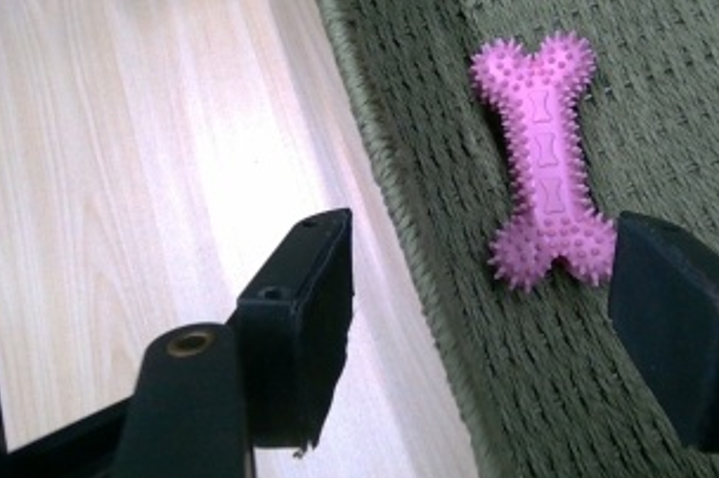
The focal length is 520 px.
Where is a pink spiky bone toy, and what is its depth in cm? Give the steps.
Position in the image: (547, 162)
Opposite edges: (534, 52), (554, 261)
Span in pixels = sqrt((554 - 534)^2 + (261 - 52)^2) = 210 px
Real span ≈ 9.6 cm
Distance = focal length * real span / span in pixels = 520 * 9.6 / 210 = 23.8 cm
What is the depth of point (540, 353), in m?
0.233
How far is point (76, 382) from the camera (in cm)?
26.8
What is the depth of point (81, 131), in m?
0.300
